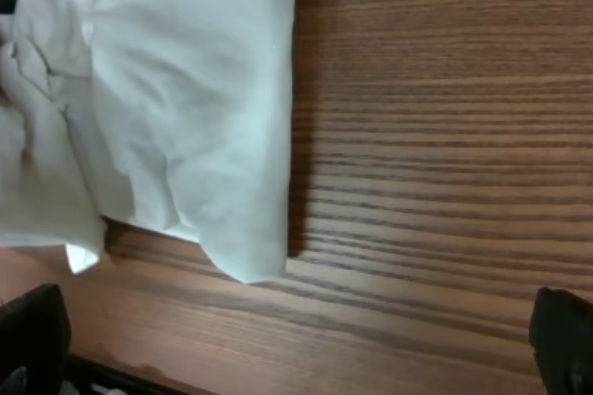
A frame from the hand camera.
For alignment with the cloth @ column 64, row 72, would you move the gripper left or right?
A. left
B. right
A.
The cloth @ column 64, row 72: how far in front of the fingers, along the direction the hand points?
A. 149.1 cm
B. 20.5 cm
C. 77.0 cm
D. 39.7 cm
B.
